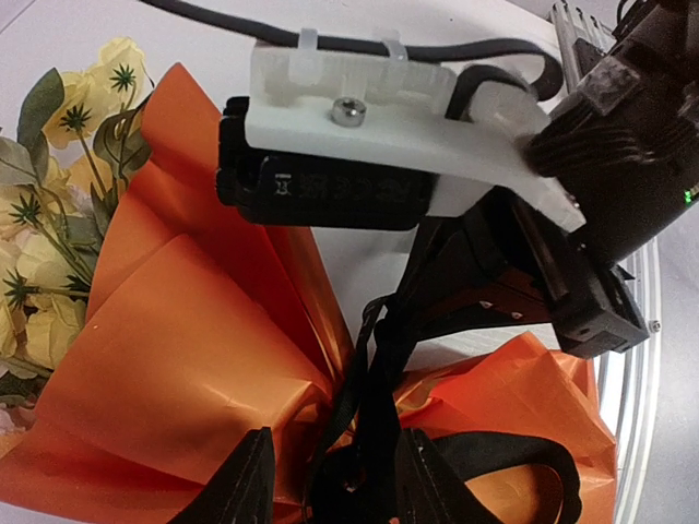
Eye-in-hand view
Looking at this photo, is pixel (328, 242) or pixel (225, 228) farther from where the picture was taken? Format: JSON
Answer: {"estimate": "pixel (328, 242)"}
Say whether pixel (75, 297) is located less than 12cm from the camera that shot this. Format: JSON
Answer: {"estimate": false}
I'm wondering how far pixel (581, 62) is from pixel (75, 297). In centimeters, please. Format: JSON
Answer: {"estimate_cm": 54.4}
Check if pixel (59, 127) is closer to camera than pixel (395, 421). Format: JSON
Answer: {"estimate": false}
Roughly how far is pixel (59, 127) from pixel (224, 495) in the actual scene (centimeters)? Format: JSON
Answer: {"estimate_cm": 22.8}
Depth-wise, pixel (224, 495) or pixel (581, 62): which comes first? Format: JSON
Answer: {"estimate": "pixel (224, 495)"}
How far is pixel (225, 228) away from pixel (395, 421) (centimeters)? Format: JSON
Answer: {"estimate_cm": 10.6}
